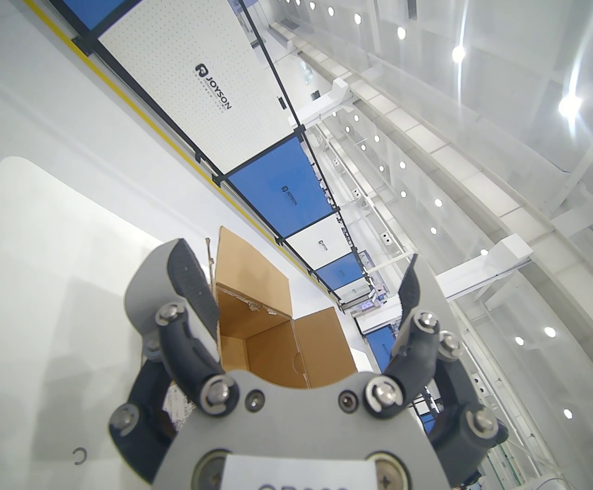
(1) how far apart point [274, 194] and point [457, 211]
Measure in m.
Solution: 4.659 meters
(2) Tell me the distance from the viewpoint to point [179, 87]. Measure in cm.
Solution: 181.2 centimeters
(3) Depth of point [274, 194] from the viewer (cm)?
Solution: 294.6 centimeters
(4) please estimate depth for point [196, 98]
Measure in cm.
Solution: 190.8 centimeters
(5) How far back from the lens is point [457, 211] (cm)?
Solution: 521.0 centimeters
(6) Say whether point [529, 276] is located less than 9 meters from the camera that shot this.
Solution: yes
